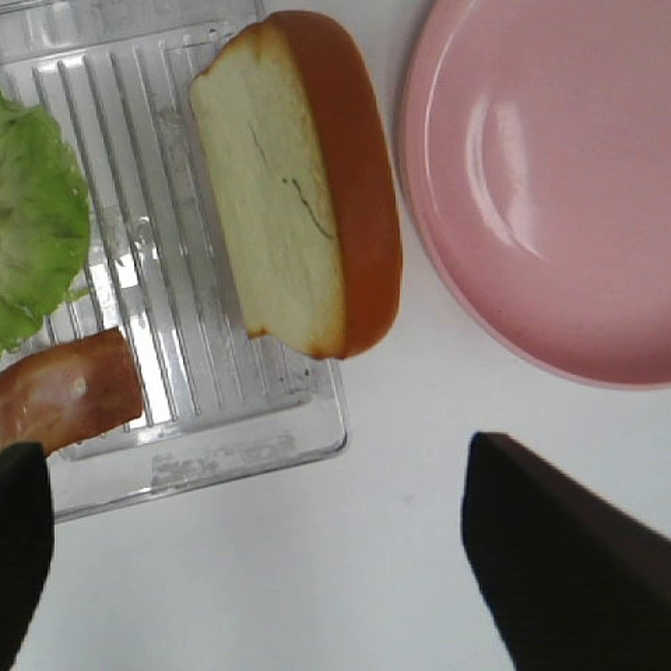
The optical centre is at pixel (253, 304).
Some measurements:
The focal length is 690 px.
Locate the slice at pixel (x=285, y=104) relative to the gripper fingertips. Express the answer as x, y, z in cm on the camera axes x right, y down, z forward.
[0.9, -8.5, 6.3]
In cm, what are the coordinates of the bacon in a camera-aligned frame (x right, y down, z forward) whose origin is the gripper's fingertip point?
[-8.0, 0.6, 18.1]
